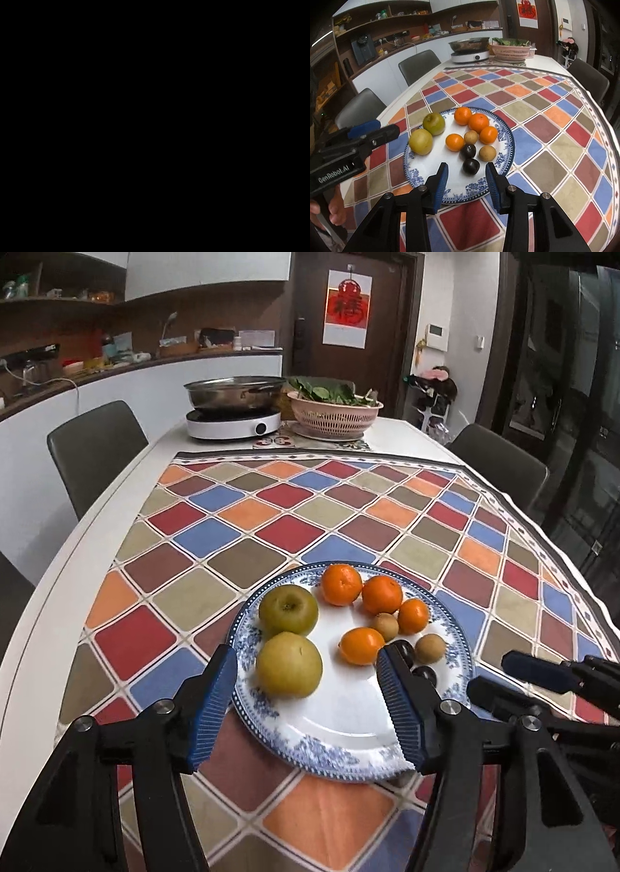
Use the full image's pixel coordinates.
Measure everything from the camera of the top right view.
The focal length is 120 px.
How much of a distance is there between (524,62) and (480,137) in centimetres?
63.6

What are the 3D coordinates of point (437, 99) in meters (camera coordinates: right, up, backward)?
(-0.098, 0.114, -0.378)

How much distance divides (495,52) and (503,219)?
72.6 cm

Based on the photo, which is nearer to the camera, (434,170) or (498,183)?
(498,183)

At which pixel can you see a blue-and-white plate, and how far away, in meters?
(478,190), 0.156 meters

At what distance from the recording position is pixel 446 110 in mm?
297

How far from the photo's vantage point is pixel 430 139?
211 millimetres

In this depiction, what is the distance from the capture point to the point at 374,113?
62.2 centimetres

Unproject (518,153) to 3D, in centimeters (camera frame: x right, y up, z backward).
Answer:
(9.2, -3.5, -19.9)

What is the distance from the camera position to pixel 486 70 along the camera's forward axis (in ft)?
1.64

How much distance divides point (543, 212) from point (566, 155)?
0.610 feet

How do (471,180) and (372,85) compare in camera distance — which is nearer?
(471,180)

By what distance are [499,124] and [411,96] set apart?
1.277 feet

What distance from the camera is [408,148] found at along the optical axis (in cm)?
23.4

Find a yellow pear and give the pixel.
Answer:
[421,140]

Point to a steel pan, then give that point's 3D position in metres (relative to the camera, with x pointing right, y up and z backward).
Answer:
[470, 49], at (0.019, 0.481, -0.560)

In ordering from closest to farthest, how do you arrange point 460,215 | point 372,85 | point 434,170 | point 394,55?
1. point 460,215
2. point 434,170
3. point 372,85
4. point 394,55

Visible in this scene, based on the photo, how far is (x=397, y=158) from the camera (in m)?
0.23

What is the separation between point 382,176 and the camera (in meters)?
0.21

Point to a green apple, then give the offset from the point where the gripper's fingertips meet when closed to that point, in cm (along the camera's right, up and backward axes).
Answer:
[434,123], offset (-6.6, 5.6, -10.0)

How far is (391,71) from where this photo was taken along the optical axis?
2.686 feet
